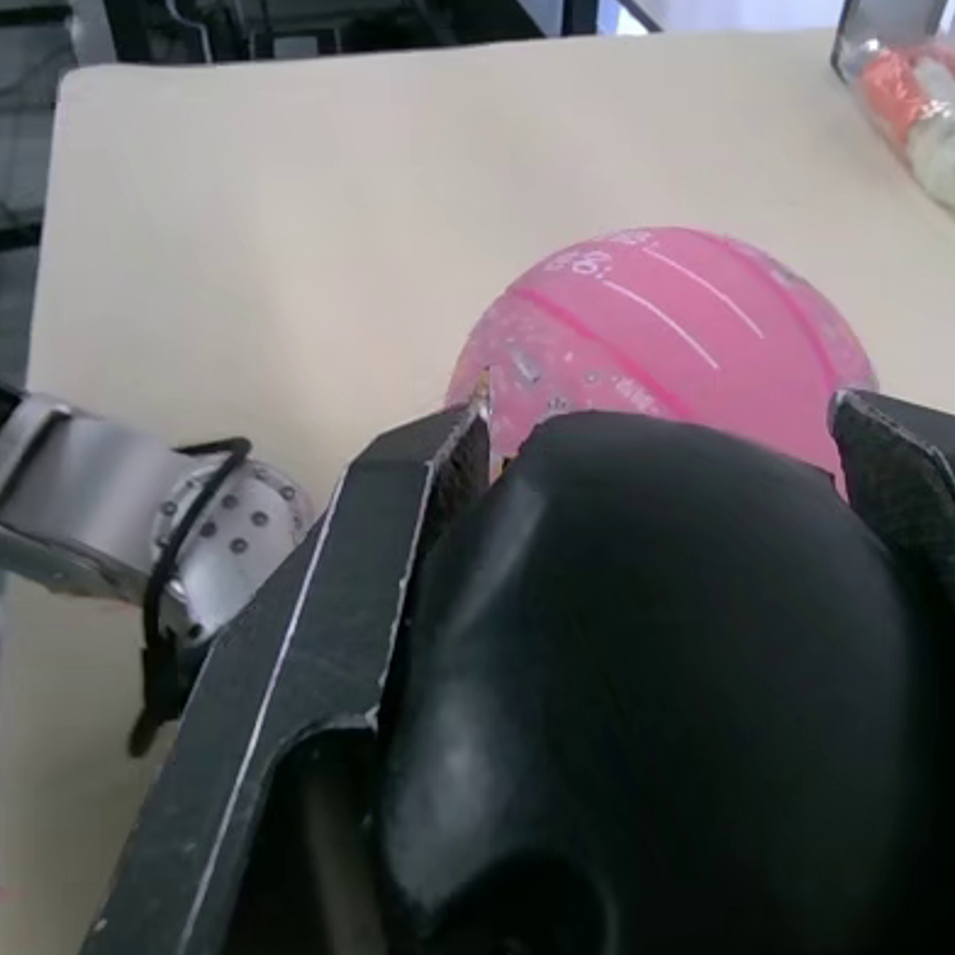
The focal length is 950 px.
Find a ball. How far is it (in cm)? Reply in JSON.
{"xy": [673, 325], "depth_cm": 31.7}
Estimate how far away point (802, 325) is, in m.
0.328
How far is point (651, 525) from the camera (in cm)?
6.6
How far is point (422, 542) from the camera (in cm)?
7.0
